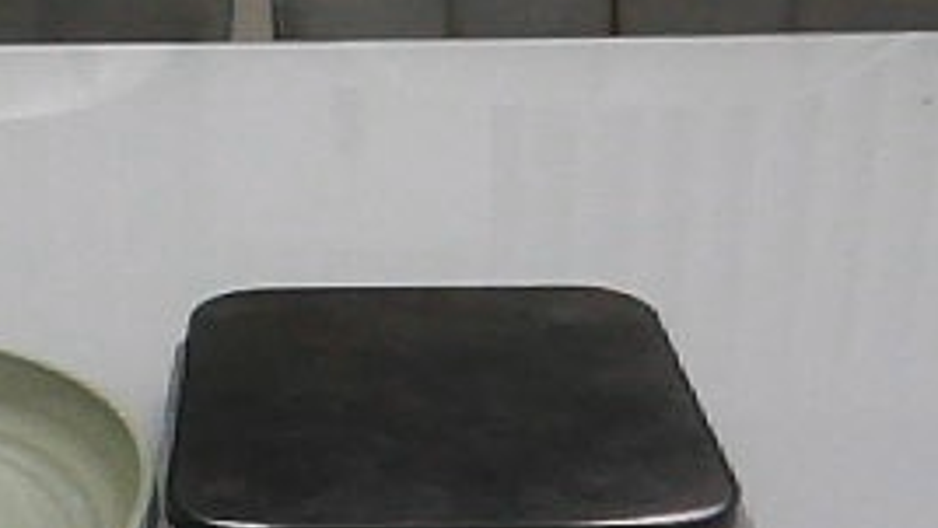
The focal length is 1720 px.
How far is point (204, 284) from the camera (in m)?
0.647
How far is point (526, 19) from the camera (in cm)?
120.8
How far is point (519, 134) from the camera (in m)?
0.814
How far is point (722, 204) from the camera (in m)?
0.713
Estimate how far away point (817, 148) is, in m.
0.782
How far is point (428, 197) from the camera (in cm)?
73.3
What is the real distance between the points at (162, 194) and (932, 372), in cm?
32.9
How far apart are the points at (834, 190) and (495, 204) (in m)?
0.144
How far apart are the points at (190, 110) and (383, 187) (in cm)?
15.0
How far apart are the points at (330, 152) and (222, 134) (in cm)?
6.3
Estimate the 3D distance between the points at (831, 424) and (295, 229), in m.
0.248
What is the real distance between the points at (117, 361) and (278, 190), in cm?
18.7
